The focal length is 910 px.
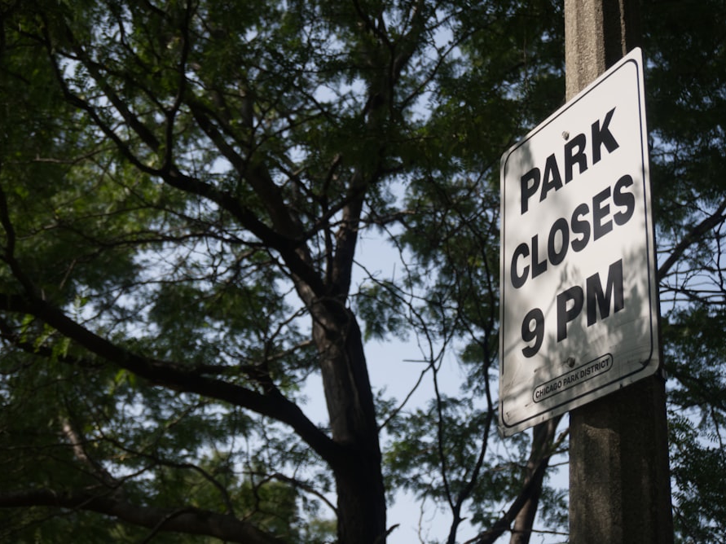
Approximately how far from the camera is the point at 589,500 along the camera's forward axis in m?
2.28

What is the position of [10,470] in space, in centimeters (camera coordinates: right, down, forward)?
(-342, 192, 877)

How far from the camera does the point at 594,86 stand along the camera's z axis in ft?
8.83

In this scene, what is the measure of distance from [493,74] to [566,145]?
5.41 meters

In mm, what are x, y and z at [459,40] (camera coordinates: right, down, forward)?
(833, -2008, 7847)

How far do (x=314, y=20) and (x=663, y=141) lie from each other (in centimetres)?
329

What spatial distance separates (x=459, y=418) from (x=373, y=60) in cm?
368

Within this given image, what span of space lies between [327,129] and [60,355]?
109 inches

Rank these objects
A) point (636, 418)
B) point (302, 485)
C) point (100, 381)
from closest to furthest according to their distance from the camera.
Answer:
point (636, 418), point (302, 485), point (100, 381)

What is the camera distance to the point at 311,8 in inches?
328

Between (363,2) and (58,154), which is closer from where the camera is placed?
(363,2)

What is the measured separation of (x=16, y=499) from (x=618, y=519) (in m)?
6.05

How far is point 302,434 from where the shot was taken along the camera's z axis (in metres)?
7.21

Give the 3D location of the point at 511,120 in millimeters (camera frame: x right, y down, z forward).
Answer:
(1188, -1218, 7261)

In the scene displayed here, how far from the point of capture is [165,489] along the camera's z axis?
859cm

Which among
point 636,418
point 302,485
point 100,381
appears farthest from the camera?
point 100,381

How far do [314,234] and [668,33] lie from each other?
355cm

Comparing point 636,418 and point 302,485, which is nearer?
point 636,418

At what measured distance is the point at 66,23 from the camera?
267 inches

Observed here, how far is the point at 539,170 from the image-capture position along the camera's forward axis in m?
2.84

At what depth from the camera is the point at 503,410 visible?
8.56 feet

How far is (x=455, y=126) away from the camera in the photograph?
22.7ft

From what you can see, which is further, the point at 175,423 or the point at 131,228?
the point at 131,228
